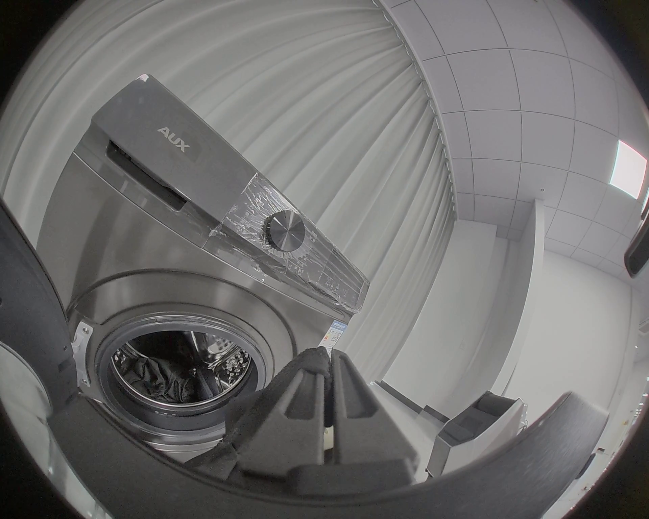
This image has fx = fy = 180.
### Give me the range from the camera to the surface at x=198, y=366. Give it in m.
0.454 metres

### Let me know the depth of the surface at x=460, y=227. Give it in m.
2.379 metres

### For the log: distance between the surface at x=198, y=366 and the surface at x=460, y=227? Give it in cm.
336.6 centimetres

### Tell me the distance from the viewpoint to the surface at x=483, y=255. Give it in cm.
200.1 centimetres

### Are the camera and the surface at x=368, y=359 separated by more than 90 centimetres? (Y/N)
Y

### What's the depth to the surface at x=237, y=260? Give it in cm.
22.2 centimetres

